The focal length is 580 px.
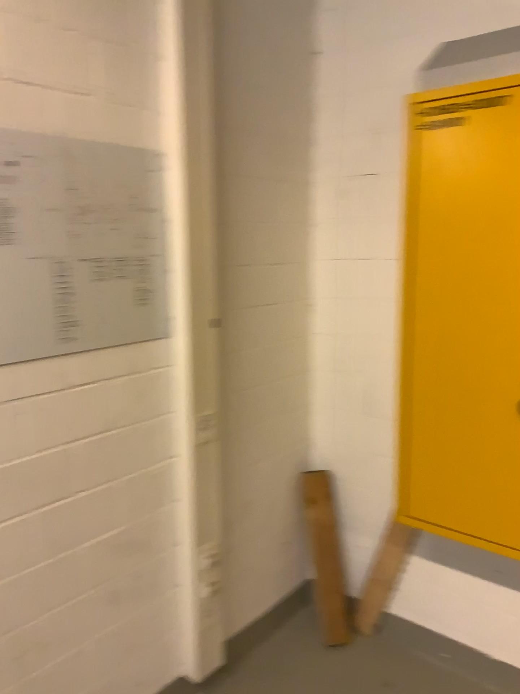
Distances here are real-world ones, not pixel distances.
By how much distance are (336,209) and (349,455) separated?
95 centimetres

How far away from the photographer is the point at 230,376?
213cm

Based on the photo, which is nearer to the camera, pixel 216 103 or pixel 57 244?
pixel 57 244

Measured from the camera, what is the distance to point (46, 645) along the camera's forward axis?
1580 mm

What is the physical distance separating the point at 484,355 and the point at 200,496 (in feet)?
3.48

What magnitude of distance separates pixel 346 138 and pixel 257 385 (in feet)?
3.20

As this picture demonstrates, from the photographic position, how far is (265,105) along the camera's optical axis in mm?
2131

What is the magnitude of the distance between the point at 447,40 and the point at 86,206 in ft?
3.91

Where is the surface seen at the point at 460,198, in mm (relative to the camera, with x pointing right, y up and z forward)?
(544, 382, 1560)

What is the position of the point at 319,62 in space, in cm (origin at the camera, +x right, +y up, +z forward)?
(22, 101, 211)

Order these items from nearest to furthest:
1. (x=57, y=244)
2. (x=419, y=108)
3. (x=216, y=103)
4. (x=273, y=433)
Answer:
(x=57, y=244) → (x=419, y=108) → (x=216, y=103) → (x=273, y=433)

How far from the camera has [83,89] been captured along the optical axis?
1.51 meters

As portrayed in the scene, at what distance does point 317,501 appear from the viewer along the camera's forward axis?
2.34m

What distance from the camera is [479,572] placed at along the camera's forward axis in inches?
78.2

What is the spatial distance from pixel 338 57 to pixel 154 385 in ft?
4.35

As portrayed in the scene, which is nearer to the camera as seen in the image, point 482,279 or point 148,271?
point 482,279

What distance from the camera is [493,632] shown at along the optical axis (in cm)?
200

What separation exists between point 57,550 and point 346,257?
4.50 feet

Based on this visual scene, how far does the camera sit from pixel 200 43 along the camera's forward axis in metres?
1.82

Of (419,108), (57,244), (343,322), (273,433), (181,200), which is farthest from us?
(273,433)

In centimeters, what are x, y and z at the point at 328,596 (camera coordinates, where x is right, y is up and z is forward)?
(28, -103, 232)

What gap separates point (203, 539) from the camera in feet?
6.74

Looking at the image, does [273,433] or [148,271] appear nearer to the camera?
[148,271]
